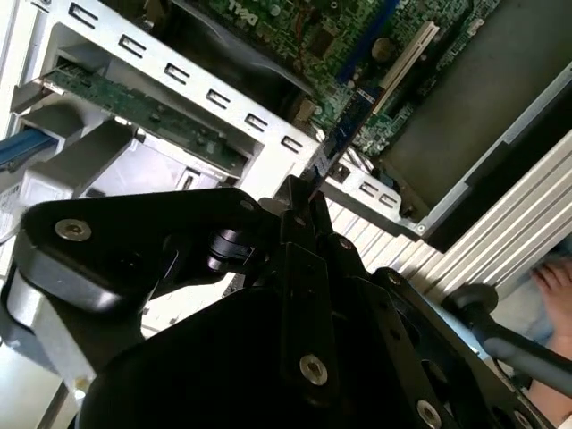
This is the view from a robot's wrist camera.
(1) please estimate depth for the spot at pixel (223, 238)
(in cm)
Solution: 10.3 cm.
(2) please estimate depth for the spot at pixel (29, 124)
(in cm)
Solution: 29.6 cm.
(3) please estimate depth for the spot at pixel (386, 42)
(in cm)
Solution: 30.9 cm.
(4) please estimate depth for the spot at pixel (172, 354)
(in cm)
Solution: 6.2 cm.
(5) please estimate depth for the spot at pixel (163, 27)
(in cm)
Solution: 17.7 cm.
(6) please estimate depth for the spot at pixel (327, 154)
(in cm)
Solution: 15.0 cm.
